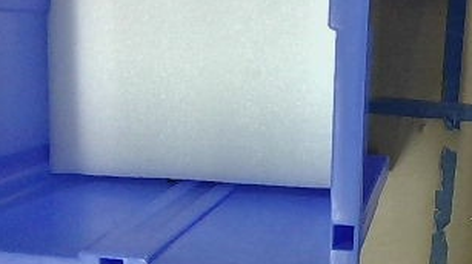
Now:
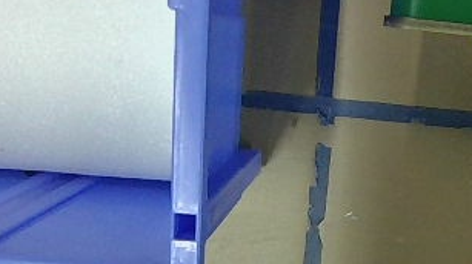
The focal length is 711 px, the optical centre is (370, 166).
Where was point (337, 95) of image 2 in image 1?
[463, 100]
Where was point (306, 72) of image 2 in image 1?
[432, 78]
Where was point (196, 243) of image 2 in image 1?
[353, 252]
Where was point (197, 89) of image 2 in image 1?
[355, 106]
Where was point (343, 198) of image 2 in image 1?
[469, 202]
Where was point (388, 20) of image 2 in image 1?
out of view
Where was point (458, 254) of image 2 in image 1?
out of view
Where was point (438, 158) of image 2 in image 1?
out of view
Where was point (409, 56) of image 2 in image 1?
out of view
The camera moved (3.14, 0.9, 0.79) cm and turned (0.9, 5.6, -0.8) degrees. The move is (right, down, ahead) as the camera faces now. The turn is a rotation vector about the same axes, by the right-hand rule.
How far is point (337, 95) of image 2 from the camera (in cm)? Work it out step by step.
In image 1: (463, 100)
Lens distortion: small
Corrected for the turn = (463, 100) rotated by (-0.9, -5.6, 0.8) degrees = (394, 113)
Parallax in x = 394 - 337 = 57 px
Pixels from centre = 394 - 370 = 24 px
Depth = (focal length · move right - pixels from centre · move ahead) / parallax = (711 · 3.14 - 24 · 0.79) / 57 = (2232.54 - 18.96) / 57 = 2213.58 / 57 = 38.8 cm
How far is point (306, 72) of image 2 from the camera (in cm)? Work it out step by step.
In image 1: (432, 78)
Lens distortion: small
Corrected for the turn = (432, 78) rotated by (-0.9, -5.6, 0.8) degrees = (363, 90)
Parallax in x = 363 - 306 = 57 px
Pixels from centre = 363 - 370 = -7 px
Depth = (focal length · move right - pixels from centre · move ahead) / parallax = (711 · 3.14 - (-7) · 0.79) / 57 = (2232.54 - (-5.53)) / 57 = 2238.07 / 57 = 39.3 cm
